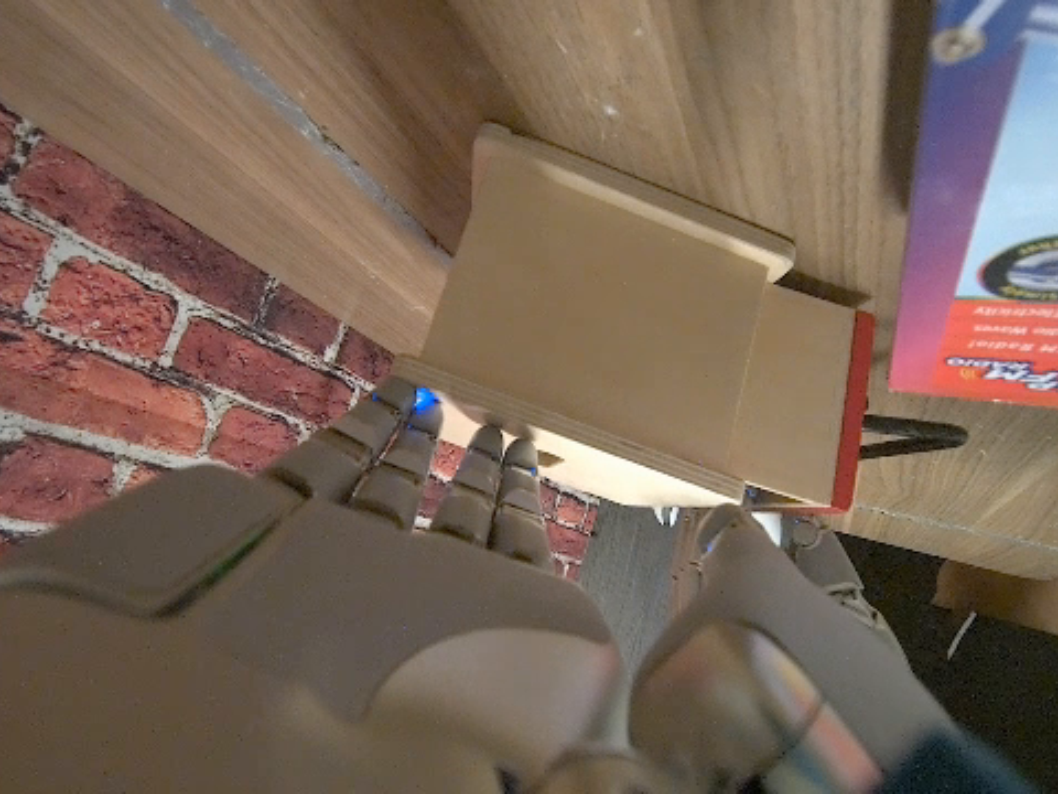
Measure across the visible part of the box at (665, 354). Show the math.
Real size ≈ 19.2 cm
Opposite edges: (448, 273), (857, 427)
Size in the image = sqrt((857 - 448)^2 + (427 - 273)^2) = 437 px
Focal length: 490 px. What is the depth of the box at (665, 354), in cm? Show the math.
Depth = focal length * real size / size in the image = 490 * 19.2 / 437 = 21.5 cm
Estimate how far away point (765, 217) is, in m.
0.20
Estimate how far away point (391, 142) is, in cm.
23.9
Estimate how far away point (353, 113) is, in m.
0.23
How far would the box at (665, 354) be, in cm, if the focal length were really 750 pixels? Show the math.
Depth = focal length * real size / size in the image = 750 * 19.2 / 437 = 33.0 cm
